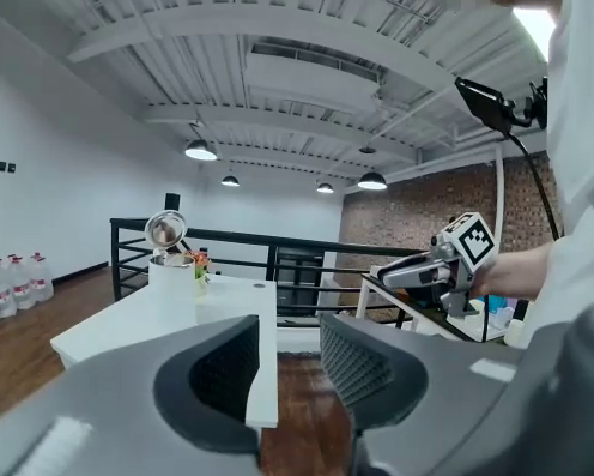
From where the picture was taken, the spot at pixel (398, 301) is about 3.3 ft away.
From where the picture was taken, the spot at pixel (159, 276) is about 1.3 ft away.
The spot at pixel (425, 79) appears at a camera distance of 4.1 ft.
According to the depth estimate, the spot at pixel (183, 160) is 14.2 ft from the camera.
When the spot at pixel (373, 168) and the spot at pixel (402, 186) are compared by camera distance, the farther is the spot at pixel (373, 168).
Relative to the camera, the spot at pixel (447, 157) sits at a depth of 8.2 ft.
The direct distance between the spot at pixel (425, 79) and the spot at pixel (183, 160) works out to 18.2 ft.
